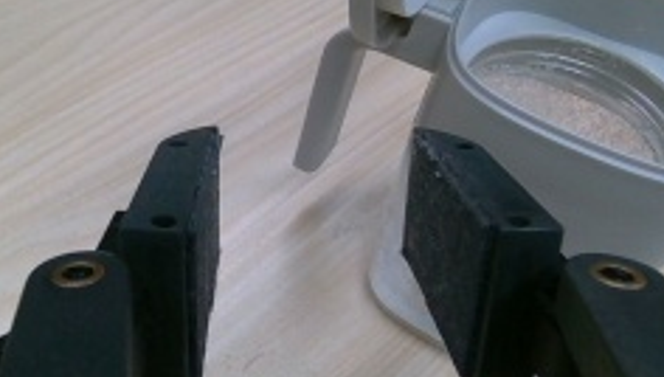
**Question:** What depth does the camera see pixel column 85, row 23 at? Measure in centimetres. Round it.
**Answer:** ~29 cm

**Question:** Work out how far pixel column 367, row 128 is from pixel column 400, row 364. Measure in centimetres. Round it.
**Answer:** ~11 cm

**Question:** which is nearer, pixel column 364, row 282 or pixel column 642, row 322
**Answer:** Pixel column 642, row 322

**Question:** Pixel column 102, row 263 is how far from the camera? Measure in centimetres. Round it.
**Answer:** ~8 cm

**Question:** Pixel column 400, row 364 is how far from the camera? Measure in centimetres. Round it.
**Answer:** ~21 cm

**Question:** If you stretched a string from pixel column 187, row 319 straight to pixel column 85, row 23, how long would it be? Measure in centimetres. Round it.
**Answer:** ~26 cm

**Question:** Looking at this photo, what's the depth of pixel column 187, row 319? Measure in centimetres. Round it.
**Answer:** ~8 cm

